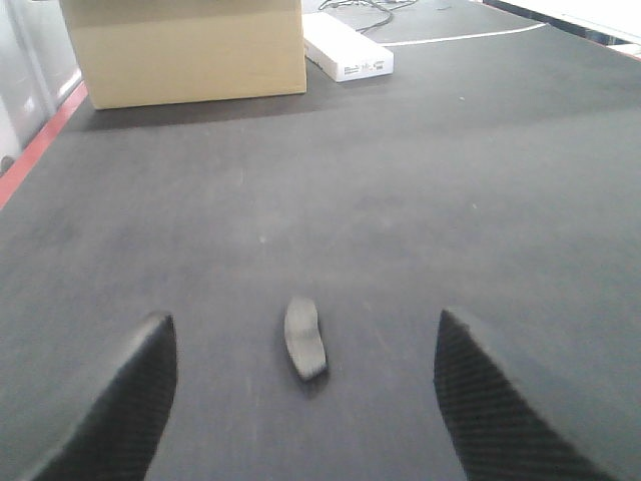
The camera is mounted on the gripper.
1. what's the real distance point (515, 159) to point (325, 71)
0.575 m
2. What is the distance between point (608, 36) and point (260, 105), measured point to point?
0.899 m
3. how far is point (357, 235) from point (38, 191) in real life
0.486 m
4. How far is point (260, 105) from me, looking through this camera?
1.011 m
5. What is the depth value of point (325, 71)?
1.172 m
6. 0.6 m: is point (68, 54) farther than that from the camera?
yes
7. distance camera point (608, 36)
1.238 m
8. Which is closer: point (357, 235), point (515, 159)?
point (357, 235)
